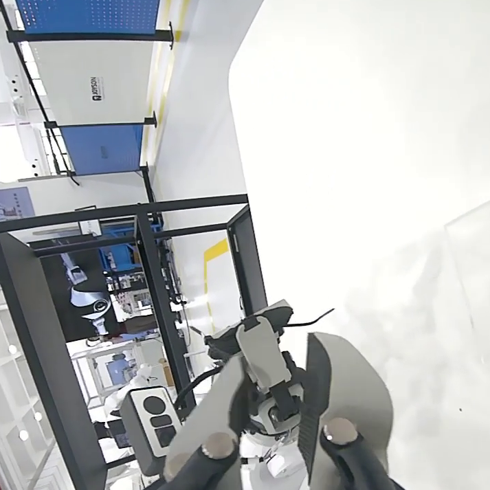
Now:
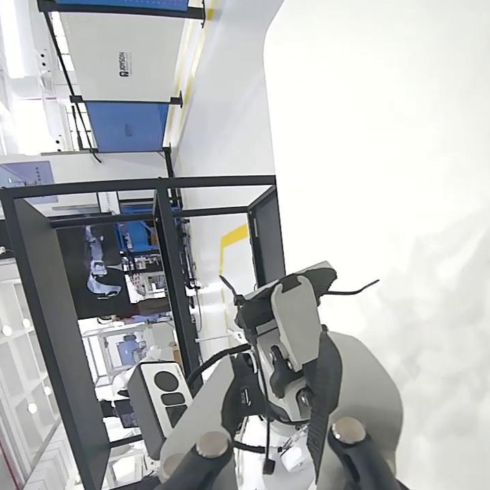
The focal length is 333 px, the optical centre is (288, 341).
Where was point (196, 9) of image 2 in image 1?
[164, 32]
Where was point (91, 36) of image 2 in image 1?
[62, 63]
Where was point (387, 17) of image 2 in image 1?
[334, 58]
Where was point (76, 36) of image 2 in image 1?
[47, 63]
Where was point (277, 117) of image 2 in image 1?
[245, 144]
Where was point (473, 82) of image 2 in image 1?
[409, 119]
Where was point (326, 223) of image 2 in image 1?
[296, 242]
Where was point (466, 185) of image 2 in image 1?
[411, 209]
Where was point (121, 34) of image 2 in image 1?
[91, 59]
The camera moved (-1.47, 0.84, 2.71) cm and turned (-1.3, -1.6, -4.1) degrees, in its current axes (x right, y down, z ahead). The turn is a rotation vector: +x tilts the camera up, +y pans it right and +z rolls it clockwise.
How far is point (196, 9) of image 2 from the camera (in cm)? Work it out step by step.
Same point in image 1: (164, 32)
Lens distortion: too large to triangulate
Depth by eye ~ 210.1 cm
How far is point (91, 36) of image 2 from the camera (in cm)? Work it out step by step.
Same point in image 1: (62, 63)
Lens distortion: too large to triangulate
Depth by eye ~ 219.6 cm
